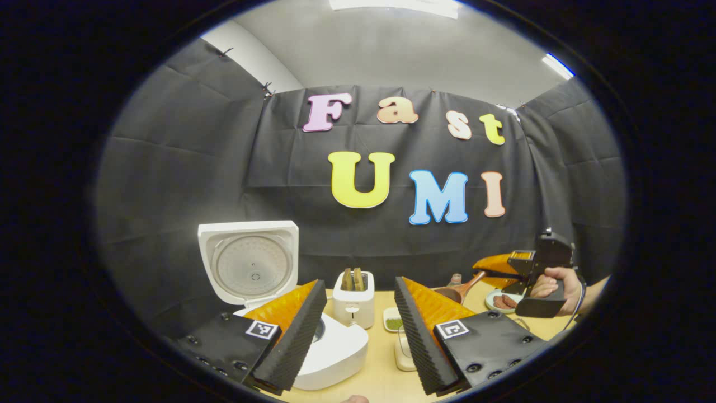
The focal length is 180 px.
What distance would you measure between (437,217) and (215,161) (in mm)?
1230

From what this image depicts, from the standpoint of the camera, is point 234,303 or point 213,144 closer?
point 234,303

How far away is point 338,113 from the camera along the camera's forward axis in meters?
0.948

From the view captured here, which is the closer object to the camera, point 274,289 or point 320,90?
point 274,289

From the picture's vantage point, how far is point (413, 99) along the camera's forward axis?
940 millimetres

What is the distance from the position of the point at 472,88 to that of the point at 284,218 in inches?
117.83

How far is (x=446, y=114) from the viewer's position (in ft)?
2.995

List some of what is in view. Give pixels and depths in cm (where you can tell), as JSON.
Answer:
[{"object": "white rice cooker", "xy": [330, 352]}, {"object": "white toaster", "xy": [353, 300], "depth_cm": 47.6}, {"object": "dark brown wooden spoon", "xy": [455, 290]}, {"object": "pale wooden table", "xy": [380, 369]}]

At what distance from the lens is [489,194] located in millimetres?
867

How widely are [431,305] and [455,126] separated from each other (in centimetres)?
117.4

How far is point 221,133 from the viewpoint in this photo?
2.231ft

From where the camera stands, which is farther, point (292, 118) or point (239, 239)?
point (292, 118)

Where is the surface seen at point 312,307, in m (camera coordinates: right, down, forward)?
(-0.034, 0.086, 0.106)

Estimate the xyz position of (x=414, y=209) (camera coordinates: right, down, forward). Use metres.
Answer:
(0.288, 0.033, 0.903)

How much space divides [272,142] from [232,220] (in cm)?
57.0

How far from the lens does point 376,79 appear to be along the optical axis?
199.9 cm

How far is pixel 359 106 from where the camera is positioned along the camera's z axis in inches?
37.51

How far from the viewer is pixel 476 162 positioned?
0.896 meters
